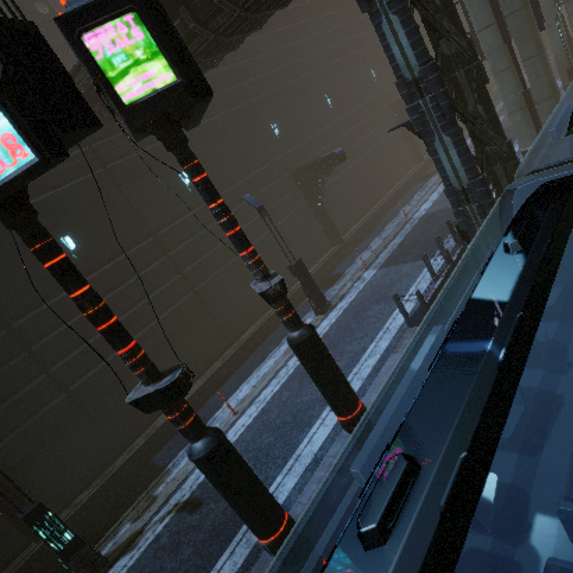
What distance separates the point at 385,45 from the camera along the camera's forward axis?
33.2ft

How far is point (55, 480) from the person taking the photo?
16447 millimetres

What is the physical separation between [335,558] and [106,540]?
13.5 metres

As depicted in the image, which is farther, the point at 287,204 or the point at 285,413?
the point at 287,204

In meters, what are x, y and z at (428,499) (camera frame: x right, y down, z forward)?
(0.74, 1.10, 2.27)

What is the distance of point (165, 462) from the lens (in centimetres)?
1532

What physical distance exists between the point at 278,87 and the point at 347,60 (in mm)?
7198

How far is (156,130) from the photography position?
22.4 feet

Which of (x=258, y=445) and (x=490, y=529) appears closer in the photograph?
(x=490, y=529)

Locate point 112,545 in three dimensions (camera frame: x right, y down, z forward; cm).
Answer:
(-456, 694, 1311)

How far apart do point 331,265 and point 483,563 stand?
65.1ft

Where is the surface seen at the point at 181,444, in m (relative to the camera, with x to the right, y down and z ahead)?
(-3.35, 5.20, 15.73)

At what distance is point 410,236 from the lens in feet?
67.4

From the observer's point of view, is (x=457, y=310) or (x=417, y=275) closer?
(x=457, y=310)

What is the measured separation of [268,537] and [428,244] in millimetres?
14293

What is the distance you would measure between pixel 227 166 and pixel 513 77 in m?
13.5

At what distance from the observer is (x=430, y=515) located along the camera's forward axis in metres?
2.22

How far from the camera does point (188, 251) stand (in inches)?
795

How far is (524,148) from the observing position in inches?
722

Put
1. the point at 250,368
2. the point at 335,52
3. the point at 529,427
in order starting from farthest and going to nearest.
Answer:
the point at 335,52 > the point at 250,368 > the point at 529,427

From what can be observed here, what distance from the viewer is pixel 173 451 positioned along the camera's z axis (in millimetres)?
15643

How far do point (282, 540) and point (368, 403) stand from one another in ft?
17.3

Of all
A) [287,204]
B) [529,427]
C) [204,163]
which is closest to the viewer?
[529,427]
